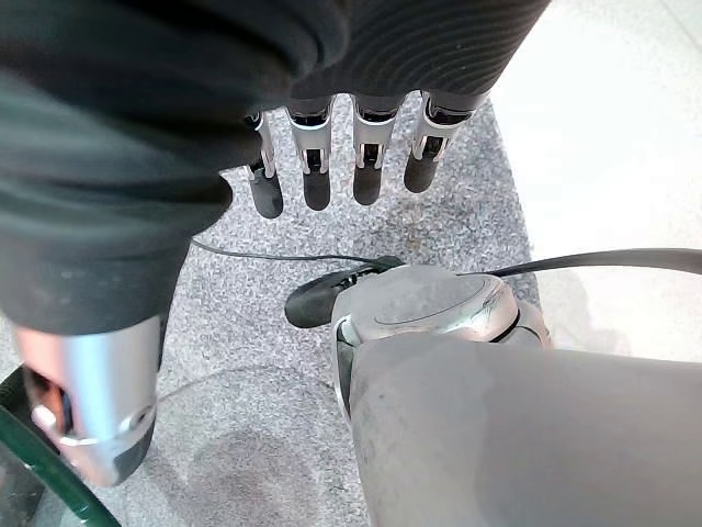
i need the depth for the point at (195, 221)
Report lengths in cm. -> 6.0 centimeters
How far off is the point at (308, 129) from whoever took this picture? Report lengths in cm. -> 13.4 centimeters
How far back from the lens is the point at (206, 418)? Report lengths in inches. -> 23.2 inches
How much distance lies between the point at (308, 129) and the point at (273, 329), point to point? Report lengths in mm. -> 465 millimeters
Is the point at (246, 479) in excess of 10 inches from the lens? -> yep
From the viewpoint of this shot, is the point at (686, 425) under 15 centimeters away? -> yep
